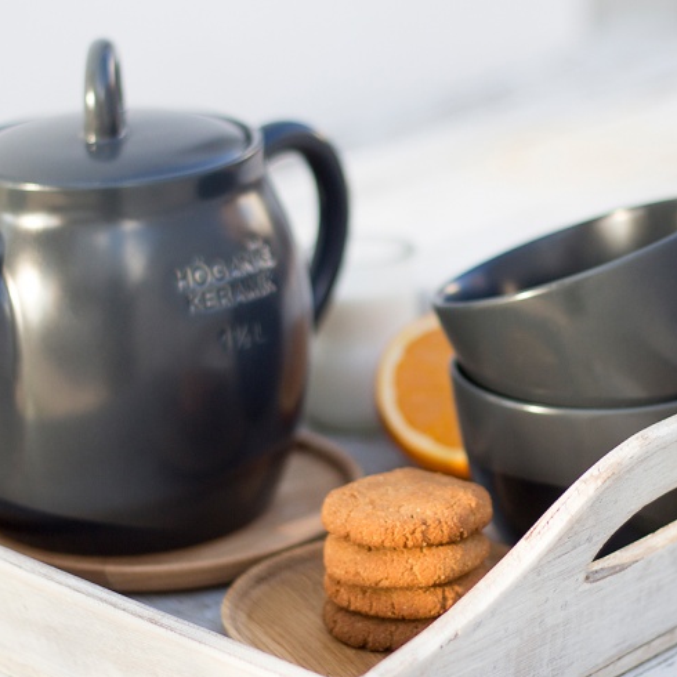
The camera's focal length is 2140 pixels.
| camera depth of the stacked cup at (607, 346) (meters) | 0.788 |
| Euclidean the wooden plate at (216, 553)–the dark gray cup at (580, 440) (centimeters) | 15.9 |
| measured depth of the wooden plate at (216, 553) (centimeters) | 85.9 |
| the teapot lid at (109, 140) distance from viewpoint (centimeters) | 83.1 |
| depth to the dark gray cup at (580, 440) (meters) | 0.801 |
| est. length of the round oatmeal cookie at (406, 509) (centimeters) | 6.1 |
